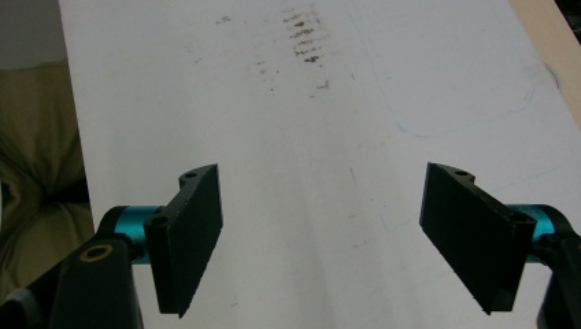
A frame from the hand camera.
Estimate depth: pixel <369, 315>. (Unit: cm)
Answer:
around 25.8 centimetres
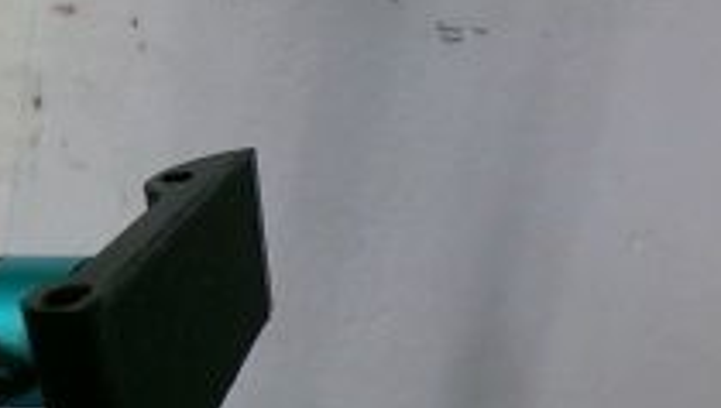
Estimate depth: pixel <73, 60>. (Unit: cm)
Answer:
around 26.1 centimetres
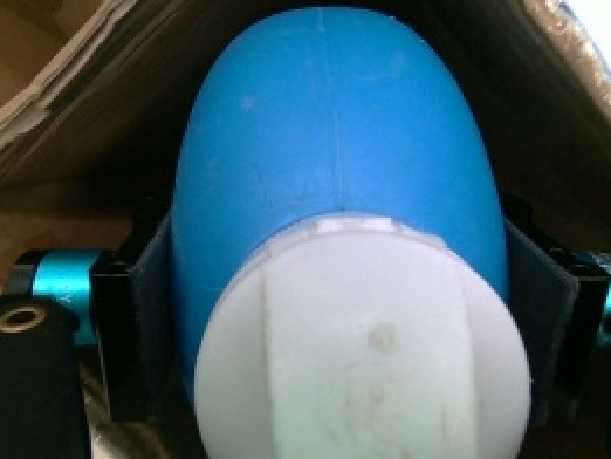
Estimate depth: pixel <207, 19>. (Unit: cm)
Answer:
around 8.7 centimetres
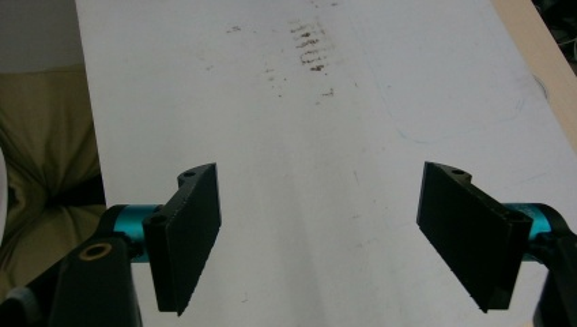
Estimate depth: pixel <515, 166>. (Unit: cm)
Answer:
around 32.5 centimetres
